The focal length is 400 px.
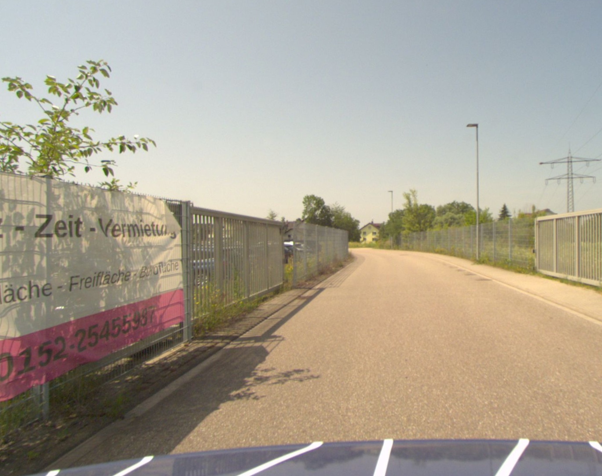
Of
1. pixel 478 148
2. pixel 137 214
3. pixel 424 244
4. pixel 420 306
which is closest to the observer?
pixel 137 214

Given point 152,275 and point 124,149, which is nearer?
point 124,149

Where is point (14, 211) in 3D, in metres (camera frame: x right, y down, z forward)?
(-2.18, -0.21, 3.73)

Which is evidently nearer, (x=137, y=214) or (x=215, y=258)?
(x=137, y=214)

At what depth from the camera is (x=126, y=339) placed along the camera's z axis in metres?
5.02

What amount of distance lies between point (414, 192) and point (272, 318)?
133 feet

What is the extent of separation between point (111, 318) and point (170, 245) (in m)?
1.39

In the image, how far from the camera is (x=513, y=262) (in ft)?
49.3

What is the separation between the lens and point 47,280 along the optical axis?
399 cm

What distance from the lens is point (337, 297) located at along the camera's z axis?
11.3 meters

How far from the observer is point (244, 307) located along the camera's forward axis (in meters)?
8.90

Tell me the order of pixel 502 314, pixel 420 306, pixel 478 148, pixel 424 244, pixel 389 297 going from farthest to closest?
pixel 424 244 → pixel 478 148 → pixel 389 297 → pixel 420 306 → pixel 502 314

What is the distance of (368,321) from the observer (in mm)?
7925

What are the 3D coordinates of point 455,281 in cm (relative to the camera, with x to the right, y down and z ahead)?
(536, 152, 1310)

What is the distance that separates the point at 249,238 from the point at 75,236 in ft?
18.7

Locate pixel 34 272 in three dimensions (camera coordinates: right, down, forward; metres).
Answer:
(-2.12, 0.28, 3.86)

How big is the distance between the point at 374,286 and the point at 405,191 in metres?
34.8

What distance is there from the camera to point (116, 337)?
15.9ft

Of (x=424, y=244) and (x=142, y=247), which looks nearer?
(x=142, y=247)

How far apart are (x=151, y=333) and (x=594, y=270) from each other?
32.4ft

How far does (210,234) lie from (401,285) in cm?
729

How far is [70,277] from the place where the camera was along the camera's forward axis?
13.9ft

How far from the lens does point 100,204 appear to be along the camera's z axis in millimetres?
4791
